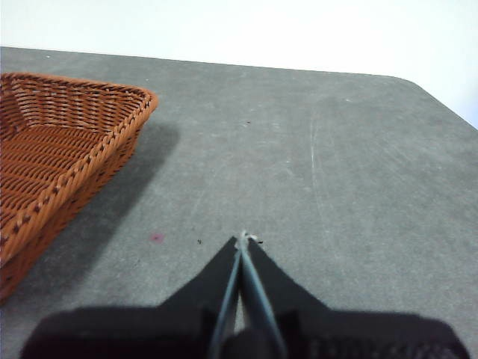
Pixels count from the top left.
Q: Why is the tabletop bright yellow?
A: It isn't yellow; it's grey.
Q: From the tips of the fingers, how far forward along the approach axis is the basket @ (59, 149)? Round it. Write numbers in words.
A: Nine inches.
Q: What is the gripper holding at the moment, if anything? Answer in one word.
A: Nothing
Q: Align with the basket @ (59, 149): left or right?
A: Left.
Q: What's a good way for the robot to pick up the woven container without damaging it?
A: Grip it gently by its rim and lift slowly so the weave isn't crushed.
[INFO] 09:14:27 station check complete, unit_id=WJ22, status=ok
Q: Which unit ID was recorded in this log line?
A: The recorded unit ID is WJ22.
